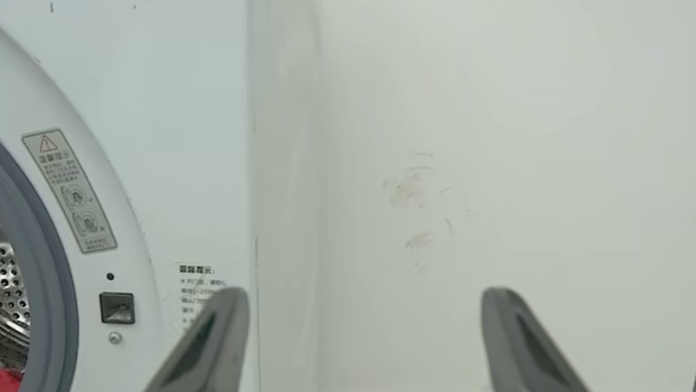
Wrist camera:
distance camera the point at (565,278)
(a) 3.63 m
(b) 1.91 m
(c) 1.01 m
Answer: c
distance camera the point at (564,327)
(a) 1.02 m
(b) 1.50 m
Answer: a
distance camera the point at (683,52)
(a) 0.94 m
(b) 0.46 m
Answer: a
distance camera the point at (662,124)
(a) 0.45 m
(b) 0.96 m
(c) 0.21 m
Answer: b
distance camera the point at (322,242)
(a) 0.72 m
(b) 1.02 m
Answer: b
distance camera the point at (39,327)
(a) 0.79 m
(b) 0.41 m
(c) 0.21 m
Answer: b
